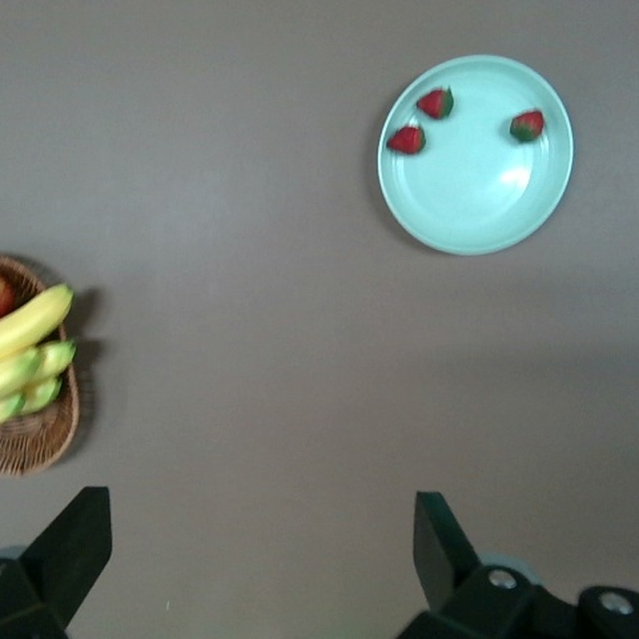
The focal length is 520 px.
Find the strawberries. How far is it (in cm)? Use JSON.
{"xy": [405, 140], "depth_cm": 53.7}
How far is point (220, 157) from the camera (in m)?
0.585
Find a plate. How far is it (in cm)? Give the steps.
Location: (479, 195)
Edges: (475, 56), (475, 254)
Size in the image = 254 - 56 = 198 px
True size ≈ 20.1 cm
Distance = focal length × true size / size in the image = 520 × 20.1 / 198 = 52.8 cm
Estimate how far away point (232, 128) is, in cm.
57.8
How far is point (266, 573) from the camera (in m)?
0.665
